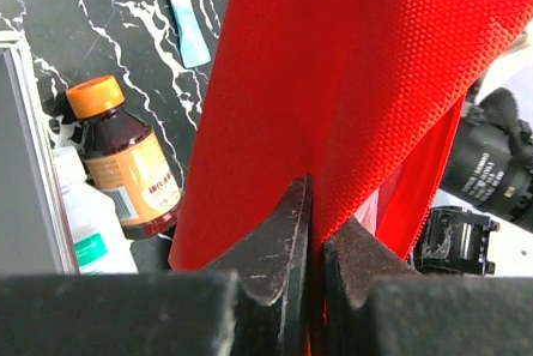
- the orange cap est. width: 27 millimeters
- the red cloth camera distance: 102 millimeters
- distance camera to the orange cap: 266 millimeters
